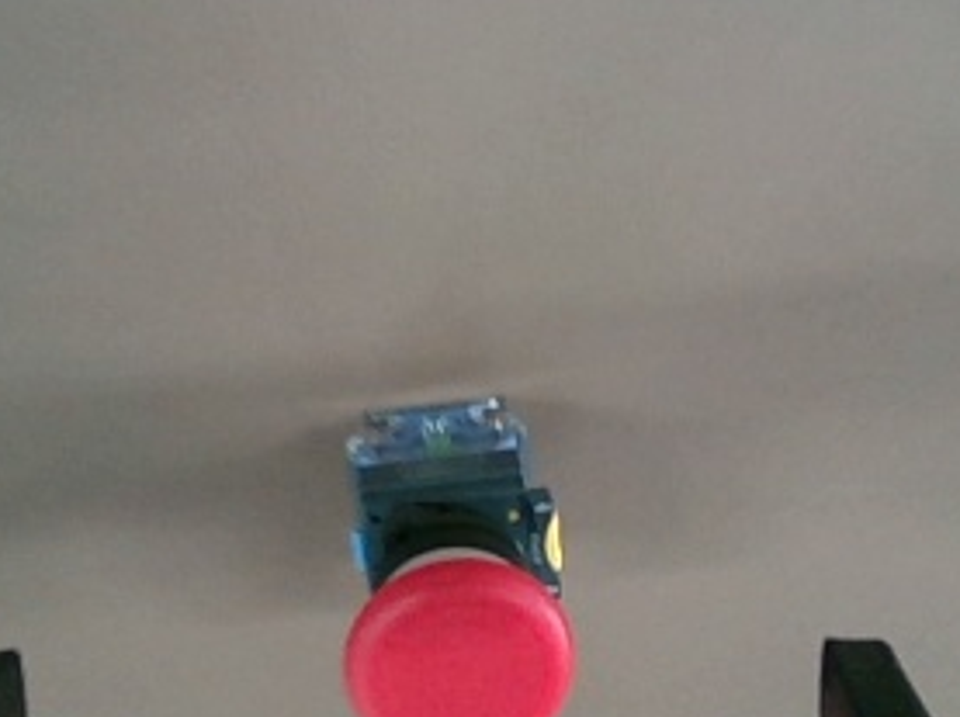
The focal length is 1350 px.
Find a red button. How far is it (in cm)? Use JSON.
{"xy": [462, 642], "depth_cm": 22.3}
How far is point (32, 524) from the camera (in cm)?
28.8
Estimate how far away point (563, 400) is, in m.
0.294
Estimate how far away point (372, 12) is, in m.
0.268
